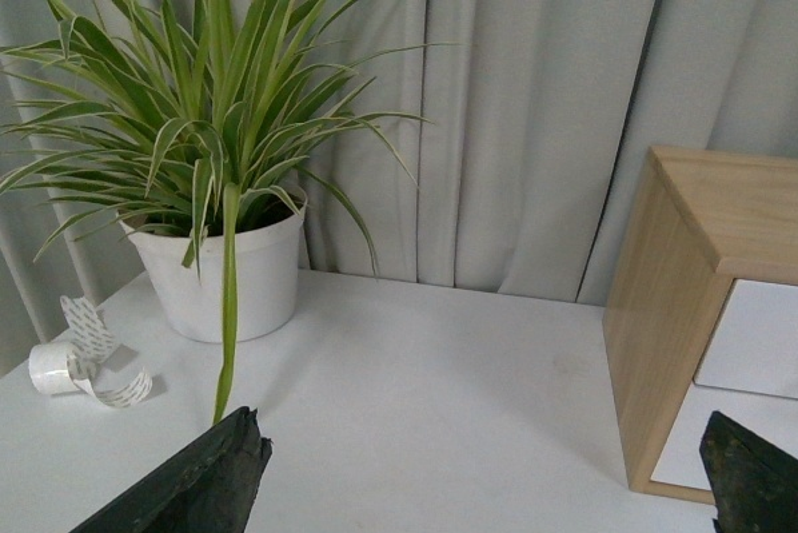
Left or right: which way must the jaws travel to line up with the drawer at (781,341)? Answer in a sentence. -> For alignment with the drawer at (781,341), the direction of travel is right.
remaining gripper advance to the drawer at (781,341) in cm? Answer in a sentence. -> For the fingertips to be even with the drawer at (781,341), the arm must advance 20cm.
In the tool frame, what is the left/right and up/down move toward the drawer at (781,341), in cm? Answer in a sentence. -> The in-plane displacement from the gripper axis to the drawer at (781,341) amounts to 21cm to the right and 10cm down.
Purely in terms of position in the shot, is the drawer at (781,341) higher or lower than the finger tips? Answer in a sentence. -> In the shot, the drawer at (781,341) appears higher than the finger tips.
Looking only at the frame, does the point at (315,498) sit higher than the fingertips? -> No.
